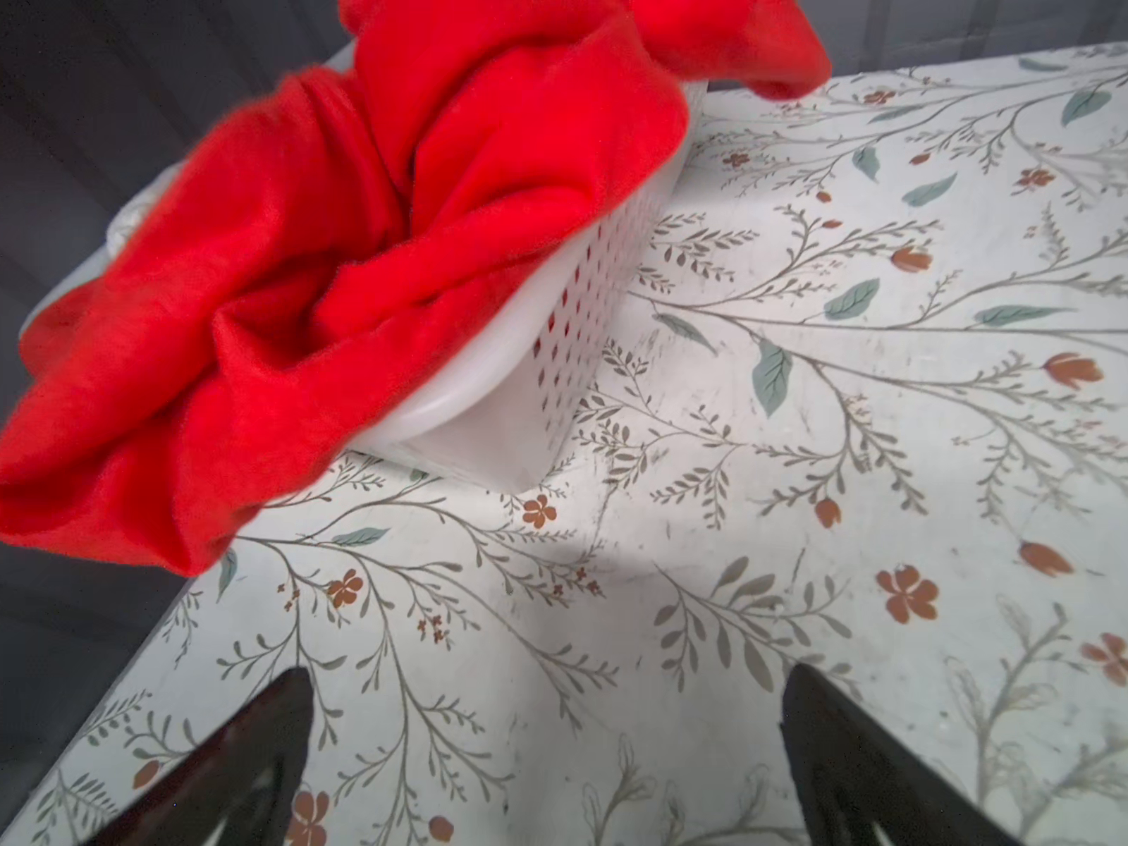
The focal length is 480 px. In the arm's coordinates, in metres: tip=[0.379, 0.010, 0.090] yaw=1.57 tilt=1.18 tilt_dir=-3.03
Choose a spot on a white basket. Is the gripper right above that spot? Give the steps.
White basket: at (571, 344)
Spot straight below the gripper: (603, 752)
Error right in the picture ≈ 0.009 m (as if seen from straight overhead; perspective puts the point's pixel left of the landing spot)
Error up in the picture ≈ 0.113 m
Picture right, in the arm's axes = (cos(yaw), sin(yaw)) = (cos(1.57), sin(1.57)) = (0.001, 1.000)
Picture up, in the arm's axes = (-sin(yaw), cos(yaw)) = (-1.000, 0.001)
Move = error right × picture right + error up × picture up = 0.009 × (0.001, 1.000) + 0.113 × (-1.000, 0.001) = (-0.113, 0.009) m
Goal = tip + move = (0.379, 0.010) + (-0.113, 0.009) = (0.266, 0.019) m
Length of the move = √((-0.113)² + 0.009²) = 0.113 m
Lined up (within 0.02 m)? 0.113 ≥ 0.02, so no
